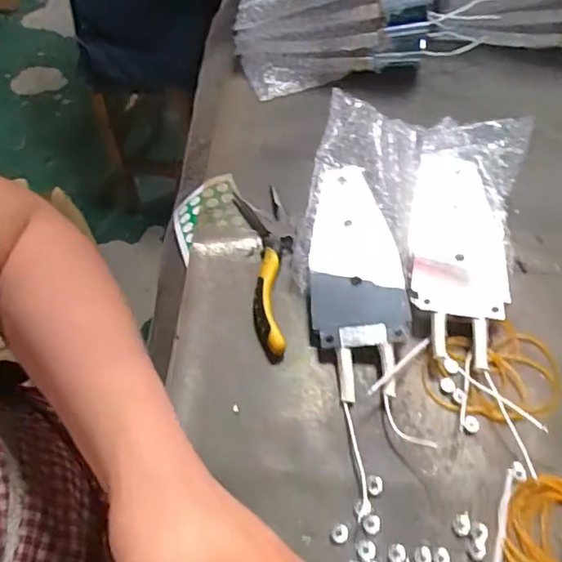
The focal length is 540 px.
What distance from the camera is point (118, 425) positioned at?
9.38 inches

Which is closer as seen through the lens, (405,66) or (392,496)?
(392,496)

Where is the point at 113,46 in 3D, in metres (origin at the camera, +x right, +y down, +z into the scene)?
(-0.319, -0.444, 1.029)

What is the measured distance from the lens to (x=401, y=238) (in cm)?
38.5

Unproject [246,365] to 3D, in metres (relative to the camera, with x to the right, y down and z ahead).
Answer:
(-0.023, 0.057, 0.365)

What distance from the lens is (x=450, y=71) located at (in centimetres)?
55.8

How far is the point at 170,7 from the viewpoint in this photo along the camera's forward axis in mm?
926

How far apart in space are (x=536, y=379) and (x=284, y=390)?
168mm

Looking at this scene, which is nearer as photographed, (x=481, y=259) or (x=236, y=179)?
(x=481, y=259)

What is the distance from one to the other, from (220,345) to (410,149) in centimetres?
21.4

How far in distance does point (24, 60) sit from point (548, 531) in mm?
2012

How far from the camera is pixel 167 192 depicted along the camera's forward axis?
1376 mm

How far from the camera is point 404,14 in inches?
19.15

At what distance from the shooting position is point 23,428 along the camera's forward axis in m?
0.404

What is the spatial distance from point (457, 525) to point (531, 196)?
275 millimetres

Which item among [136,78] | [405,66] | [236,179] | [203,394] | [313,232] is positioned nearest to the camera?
[203,394]

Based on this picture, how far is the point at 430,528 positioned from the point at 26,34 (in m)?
2.096

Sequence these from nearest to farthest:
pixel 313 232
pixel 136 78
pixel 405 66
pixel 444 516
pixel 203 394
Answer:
pixel 444 516 → pixel 203 394 → pixel 313 232 → pixel 405 66 → pixel 136 78

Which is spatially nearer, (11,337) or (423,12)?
(11,337)

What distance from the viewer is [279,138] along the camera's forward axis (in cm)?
48.8

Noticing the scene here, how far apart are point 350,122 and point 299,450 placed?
0.242m

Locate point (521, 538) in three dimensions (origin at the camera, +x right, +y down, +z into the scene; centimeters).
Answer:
(13.5, 14.5, 30.4)

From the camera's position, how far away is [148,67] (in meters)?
1.030
